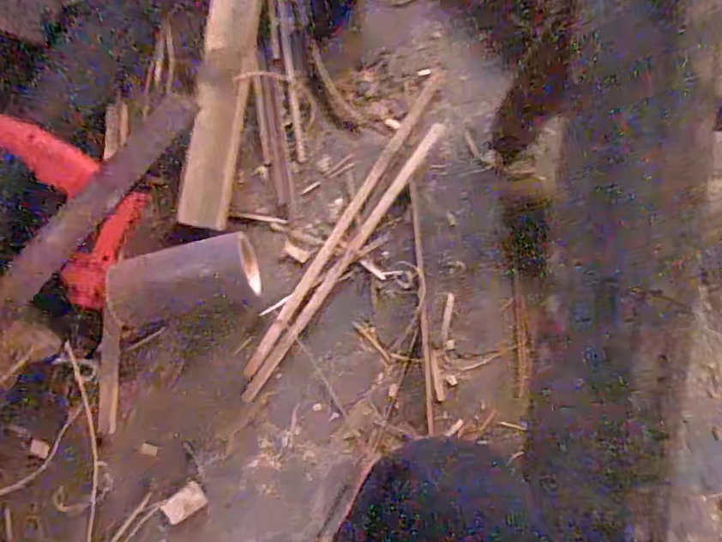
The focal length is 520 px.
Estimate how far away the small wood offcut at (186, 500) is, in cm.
65.2
